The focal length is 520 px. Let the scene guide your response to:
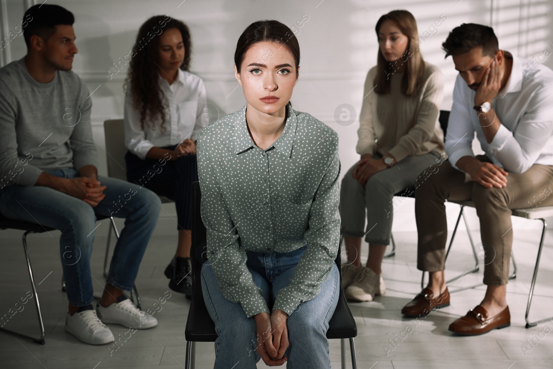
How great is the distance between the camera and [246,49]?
1414mm

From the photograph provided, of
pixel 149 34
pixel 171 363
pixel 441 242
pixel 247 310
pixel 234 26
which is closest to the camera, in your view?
pixel 247 310

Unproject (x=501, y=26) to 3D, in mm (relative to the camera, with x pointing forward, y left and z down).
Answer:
(3742, -1618, -1134)

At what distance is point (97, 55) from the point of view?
12.1 feet

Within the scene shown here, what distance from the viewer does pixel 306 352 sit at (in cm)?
132

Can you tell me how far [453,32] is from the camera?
228 centimetres

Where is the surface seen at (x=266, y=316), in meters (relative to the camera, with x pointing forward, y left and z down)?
(1.34, 0.02, 0.34)

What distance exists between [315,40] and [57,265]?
230 centimetres

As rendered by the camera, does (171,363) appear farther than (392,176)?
No

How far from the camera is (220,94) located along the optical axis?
12.4 ft

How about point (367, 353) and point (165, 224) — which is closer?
point (367, 353)

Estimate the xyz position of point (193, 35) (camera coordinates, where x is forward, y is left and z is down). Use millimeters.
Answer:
(3711, 596, -1066)

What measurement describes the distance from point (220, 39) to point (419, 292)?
2217 mm

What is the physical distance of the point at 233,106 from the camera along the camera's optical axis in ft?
12.5

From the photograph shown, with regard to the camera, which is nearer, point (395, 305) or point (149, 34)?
point (395, 305)

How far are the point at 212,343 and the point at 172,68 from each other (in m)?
1.66

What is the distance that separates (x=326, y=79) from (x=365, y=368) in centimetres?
235

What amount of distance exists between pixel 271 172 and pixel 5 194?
1407 mm

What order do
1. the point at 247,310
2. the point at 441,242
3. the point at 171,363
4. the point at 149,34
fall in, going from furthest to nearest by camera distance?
the point at 149,34
the point at 441,242
the point at 171,363
the point at 247,310

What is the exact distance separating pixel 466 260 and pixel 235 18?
2.25 metres

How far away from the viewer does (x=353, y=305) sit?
8.28ft

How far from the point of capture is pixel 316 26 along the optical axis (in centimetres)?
372

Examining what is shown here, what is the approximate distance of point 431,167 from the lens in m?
2.55
